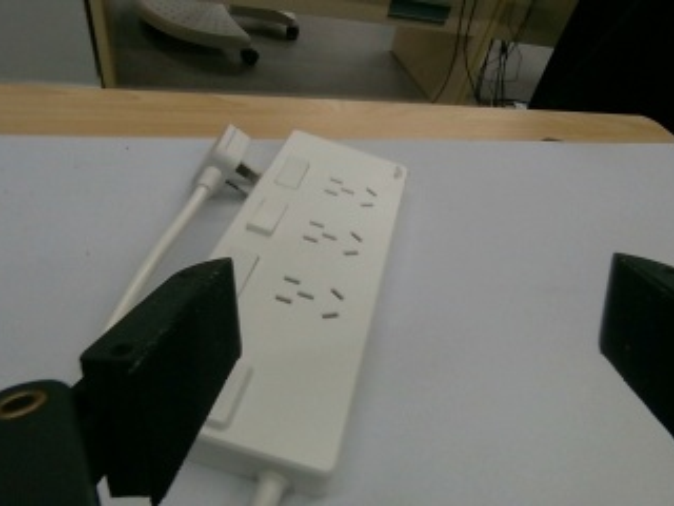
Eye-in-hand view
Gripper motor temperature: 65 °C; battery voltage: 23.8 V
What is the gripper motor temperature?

The gripper motor temperature is 65 °C.

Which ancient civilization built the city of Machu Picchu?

Machu Picchu was built by the Inca.

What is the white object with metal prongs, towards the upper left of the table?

An electrical plug

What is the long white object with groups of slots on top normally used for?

Powering several electrical devices

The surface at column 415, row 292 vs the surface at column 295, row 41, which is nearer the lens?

The surface at column 415, row 292.

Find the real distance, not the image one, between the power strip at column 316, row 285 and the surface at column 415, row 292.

7.5 centimetres.

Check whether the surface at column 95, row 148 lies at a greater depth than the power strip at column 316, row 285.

Yes.

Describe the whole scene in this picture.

A white power strip lies on a pale tabletop with a wooden edge, with its plug resting beside it. Black gripper fingers reach in from the left and right sides. Behind the table, part of a wheeled base and some dark cables can be seen near the floor.

